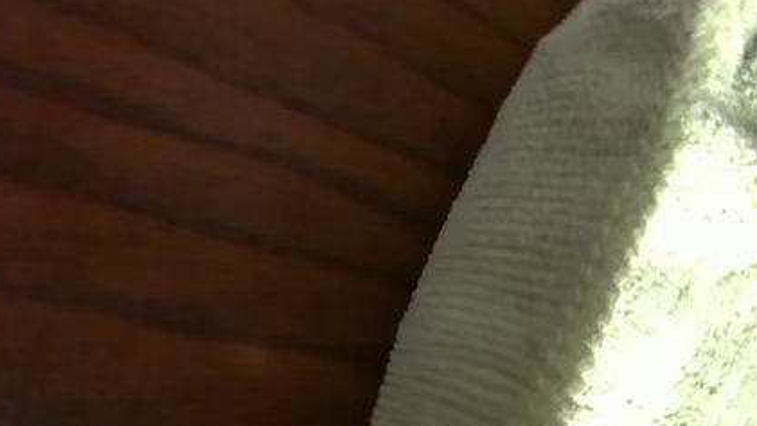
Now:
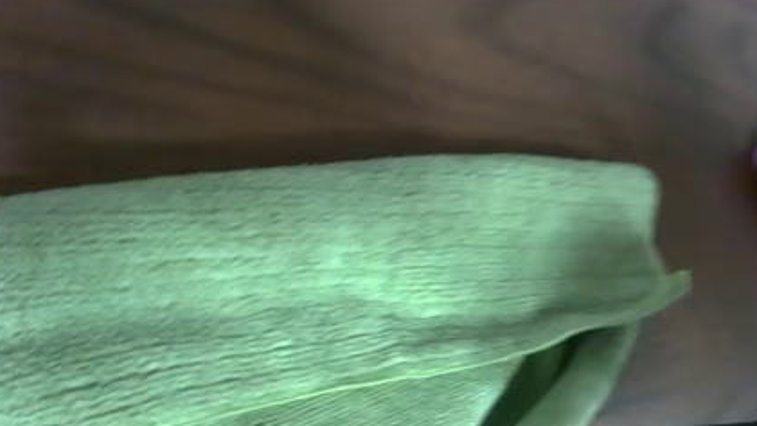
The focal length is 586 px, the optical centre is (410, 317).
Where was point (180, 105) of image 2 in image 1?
out of view
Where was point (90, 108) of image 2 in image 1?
out of view
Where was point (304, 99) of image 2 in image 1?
out of view
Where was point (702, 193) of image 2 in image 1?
out of view
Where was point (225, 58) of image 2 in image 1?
out of view
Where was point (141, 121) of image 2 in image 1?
out of view
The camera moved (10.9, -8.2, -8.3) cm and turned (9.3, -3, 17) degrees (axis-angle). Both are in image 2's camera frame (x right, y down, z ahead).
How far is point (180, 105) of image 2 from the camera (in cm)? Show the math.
Same point in image 1: out of view, so can't triangulate
Depth: about 20.1 cm
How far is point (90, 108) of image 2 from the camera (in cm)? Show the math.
Same point in image 1: out of view, so can't triangulate
Depth: about 18.6 cm
